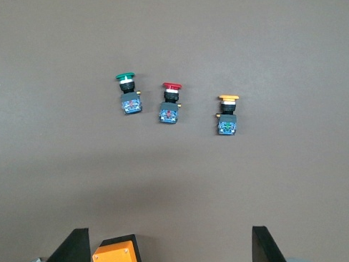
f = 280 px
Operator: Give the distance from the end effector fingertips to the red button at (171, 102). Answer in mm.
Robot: Measured at the fingertips, my distance to the red button at (171, 102) is 406 mm.
